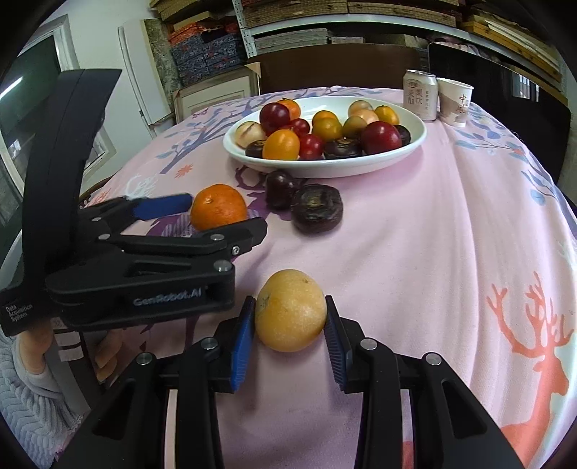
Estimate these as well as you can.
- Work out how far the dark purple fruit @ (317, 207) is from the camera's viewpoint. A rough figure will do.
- From where the picture was taken, the dark purple fruit @ (317, 207) is about 16 centimetres away.
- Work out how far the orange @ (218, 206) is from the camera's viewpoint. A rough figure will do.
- From where the picture was taken, the orange @ (218, 206) is about 16 centimetres away.
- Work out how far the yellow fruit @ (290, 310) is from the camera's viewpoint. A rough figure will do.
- From where the picture was taken, the yellow fruit @ (290, 310) is about 10 centimetres away.
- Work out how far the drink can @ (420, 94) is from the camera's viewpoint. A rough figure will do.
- From where the picture was taken, the drink can @ (420, 94) is about 26 centimetres away.
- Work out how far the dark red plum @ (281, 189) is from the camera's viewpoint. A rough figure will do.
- From where the picture was taken, the dark red plum @ (281, 189) is about 18 centimetres away.
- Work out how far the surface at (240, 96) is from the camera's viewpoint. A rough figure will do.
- From where the picture was taken, the surface at (240, 96) is about 102 centimetres away.
